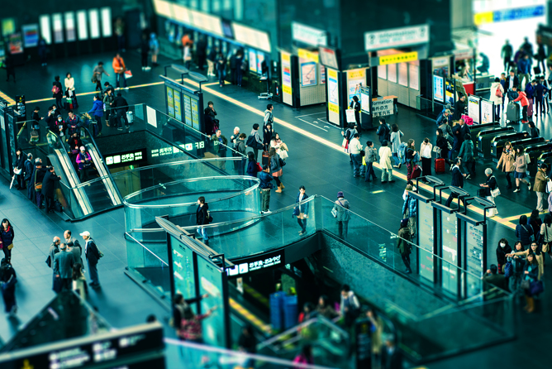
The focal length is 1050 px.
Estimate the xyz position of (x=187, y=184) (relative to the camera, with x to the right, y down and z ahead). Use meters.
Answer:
(-2.60, -0.01, 30.92)

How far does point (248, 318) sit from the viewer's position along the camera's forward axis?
72.9ft

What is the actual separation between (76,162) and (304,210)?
29.1ft

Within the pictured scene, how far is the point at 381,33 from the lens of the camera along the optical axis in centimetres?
4383

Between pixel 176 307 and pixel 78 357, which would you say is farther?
pixel 176 307

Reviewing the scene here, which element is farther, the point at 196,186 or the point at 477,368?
the point at 196,186

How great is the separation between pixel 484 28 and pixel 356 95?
20.9 metres

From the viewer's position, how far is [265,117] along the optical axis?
35541 mm

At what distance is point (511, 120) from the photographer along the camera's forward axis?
120ft

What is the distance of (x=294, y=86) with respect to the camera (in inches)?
1584

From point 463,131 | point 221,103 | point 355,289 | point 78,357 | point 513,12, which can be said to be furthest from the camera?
point 513,12

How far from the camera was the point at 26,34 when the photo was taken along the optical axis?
2033 inches

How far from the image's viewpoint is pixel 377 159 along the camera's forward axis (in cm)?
3172

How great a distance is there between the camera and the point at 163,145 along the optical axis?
34781 millimetres

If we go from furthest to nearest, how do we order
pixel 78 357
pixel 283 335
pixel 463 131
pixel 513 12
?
pixel 513 12
pixel 463 131
pixel 283 335
pixel 78 357

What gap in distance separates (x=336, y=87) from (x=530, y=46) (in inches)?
470

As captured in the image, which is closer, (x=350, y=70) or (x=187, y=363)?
(x=187, y=363)

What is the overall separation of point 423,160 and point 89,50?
26894mm

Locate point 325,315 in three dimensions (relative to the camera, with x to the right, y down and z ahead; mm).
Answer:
(981, 2612, 20885)

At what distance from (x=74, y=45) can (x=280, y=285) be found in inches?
1178

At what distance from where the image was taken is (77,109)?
40277 mm

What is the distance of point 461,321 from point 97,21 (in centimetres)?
3724

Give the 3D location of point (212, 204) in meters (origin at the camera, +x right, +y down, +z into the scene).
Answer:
(-1.71, 0.55, 28.37)
